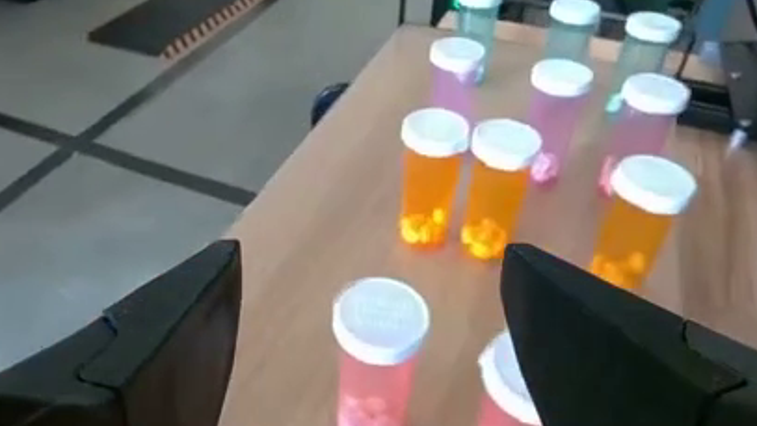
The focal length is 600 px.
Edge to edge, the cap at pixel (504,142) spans 3 cm.
